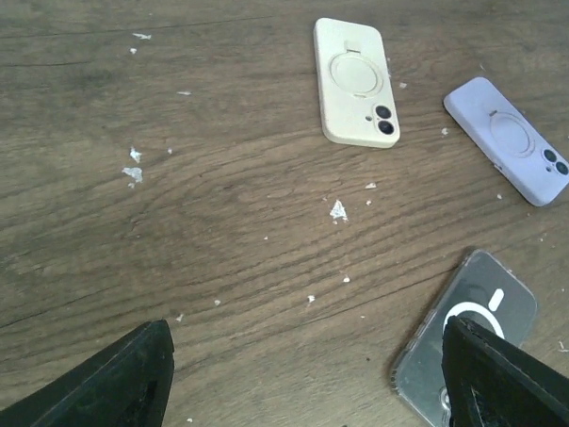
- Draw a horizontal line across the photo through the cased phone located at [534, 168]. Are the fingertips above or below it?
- below
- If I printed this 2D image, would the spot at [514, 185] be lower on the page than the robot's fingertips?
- no
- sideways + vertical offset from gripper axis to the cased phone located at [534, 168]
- 0.238 metres right, 0.052 metres down
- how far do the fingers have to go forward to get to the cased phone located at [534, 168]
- 0.291 metres
